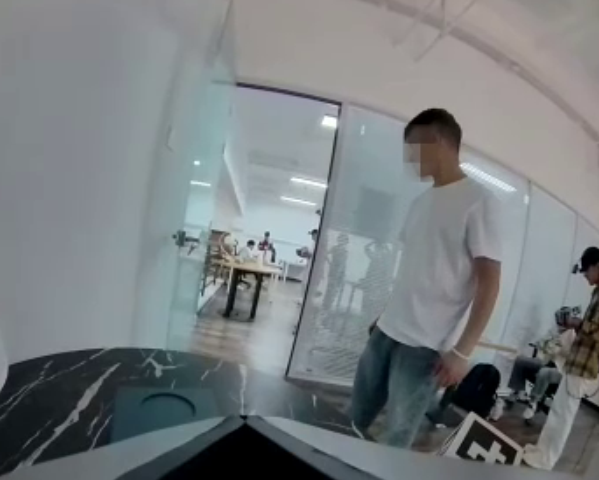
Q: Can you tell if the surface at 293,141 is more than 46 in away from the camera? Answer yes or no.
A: Yes.
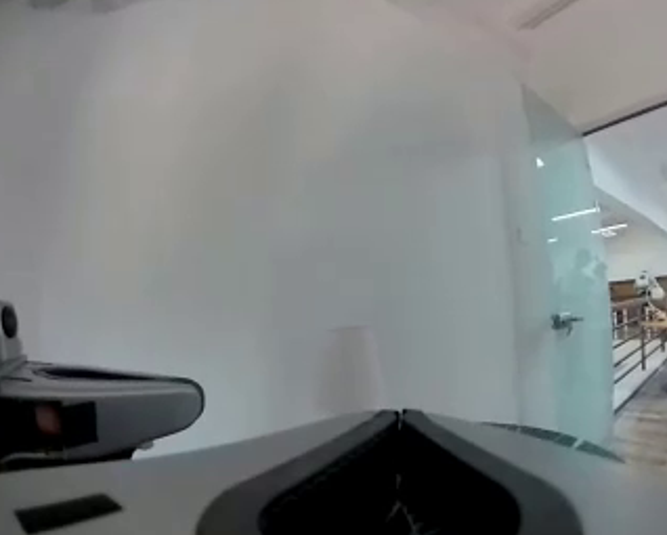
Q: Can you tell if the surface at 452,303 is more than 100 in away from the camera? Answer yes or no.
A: No.
